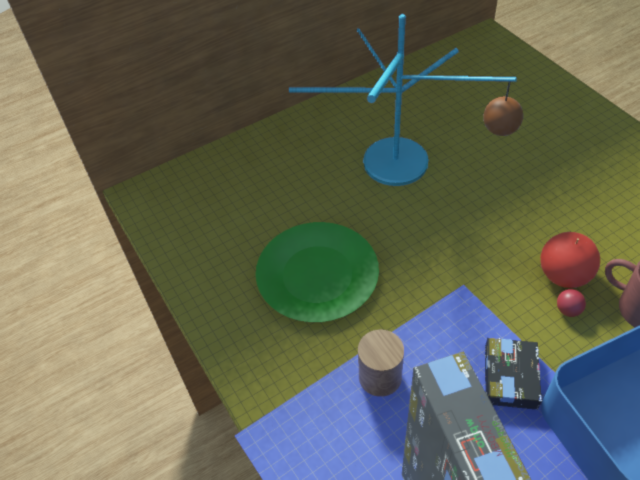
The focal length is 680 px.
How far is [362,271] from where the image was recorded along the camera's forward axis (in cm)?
105.4

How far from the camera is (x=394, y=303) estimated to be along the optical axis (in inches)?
40.41

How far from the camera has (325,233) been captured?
43.47 inches

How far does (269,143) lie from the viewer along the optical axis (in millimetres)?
1262

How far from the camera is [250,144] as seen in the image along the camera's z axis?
4.143 ft

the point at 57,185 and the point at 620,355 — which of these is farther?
the point at 57,185

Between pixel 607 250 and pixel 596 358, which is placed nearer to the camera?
pixel 596 358

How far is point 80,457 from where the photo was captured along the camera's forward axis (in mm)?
1884

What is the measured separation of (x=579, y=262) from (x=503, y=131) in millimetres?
217

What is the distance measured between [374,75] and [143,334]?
3.887 ft

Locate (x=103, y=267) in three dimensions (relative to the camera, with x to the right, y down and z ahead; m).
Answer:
(-0.735, 0.093, 2.298)

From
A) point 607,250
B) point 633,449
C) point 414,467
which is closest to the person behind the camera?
point 414,467

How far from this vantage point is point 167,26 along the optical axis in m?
1.063

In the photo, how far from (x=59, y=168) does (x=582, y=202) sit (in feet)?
6.822

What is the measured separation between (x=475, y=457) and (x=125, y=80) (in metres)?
0.805

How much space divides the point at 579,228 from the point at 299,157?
49.6 centimetres

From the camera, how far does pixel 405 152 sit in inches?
47.54

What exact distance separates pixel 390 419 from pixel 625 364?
33.7cm

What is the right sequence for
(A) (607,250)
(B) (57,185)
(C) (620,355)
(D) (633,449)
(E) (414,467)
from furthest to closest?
1. (B) (57,185)
2. (A) (607,250)
3. (C) (620,355)
4. (D) (633,449)
5. (E) (414,467)

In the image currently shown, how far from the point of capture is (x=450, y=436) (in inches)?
23.43

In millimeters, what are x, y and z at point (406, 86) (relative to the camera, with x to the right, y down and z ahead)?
(139, -246, 1084)

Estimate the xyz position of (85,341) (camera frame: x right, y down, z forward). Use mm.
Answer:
(-734, 318, 2119)
